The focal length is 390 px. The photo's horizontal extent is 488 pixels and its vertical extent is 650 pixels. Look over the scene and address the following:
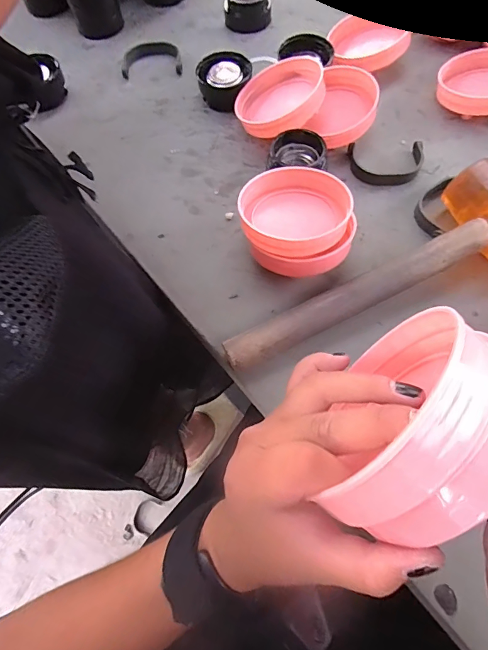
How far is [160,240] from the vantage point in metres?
0.381

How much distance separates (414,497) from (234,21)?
0.589 m

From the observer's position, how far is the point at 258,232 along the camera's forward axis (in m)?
0.322

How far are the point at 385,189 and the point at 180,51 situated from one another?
12.09 inches

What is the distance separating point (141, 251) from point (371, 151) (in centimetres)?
26.5

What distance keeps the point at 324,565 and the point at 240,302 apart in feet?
0.767

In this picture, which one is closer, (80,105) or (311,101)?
(311,101)

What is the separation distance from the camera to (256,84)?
0.422 m

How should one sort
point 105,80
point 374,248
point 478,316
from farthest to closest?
point 105,80, point 374,248, point 478,316

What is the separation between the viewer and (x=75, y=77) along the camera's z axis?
18.96 inches

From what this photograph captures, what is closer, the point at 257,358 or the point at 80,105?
the point at 257,358

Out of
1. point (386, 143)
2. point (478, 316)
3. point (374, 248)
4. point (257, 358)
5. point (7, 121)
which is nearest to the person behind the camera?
point (7, 121)

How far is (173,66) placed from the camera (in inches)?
18.70

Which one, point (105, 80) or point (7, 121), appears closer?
point (7, 121)

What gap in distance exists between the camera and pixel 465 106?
426mm

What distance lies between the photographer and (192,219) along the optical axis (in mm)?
396

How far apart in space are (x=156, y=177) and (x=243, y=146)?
0.102 meters

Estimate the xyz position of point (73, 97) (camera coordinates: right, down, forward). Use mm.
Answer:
(-204, -273, 468)

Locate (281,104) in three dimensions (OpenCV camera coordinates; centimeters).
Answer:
(4.1, -24.1, 42.7)

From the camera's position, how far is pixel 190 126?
444mm

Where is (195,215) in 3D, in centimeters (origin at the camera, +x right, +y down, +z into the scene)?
(-4.9, -11.1, 39.7)

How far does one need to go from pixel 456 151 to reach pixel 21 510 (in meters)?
1.098

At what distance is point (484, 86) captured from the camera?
42.0cm
